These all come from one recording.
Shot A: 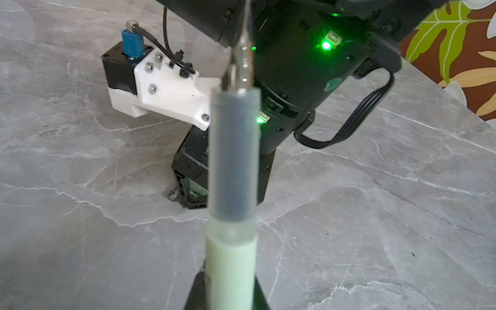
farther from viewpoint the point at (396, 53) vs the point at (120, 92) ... The point at (120, 92).
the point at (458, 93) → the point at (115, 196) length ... 71.4 cm.
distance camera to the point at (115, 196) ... 26.1 cm.
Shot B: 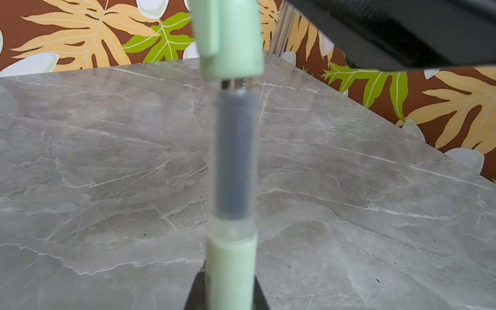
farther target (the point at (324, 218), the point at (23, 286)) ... The point at (324, 218).
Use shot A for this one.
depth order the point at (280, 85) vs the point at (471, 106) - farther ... The point at (471, 106).
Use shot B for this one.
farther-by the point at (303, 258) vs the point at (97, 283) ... 8.1 cm.
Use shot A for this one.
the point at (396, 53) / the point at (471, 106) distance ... 64.8 cm.
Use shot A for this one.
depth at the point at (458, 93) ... 64.5 cm.
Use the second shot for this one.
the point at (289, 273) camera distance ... 31.6 cm.
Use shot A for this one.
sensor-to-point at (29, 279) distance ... 20.6 cm.
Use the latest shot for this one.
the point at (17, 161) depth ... 32.3 cm.
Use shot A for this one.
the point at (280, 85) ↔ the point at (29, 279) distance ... 22.5 cm.
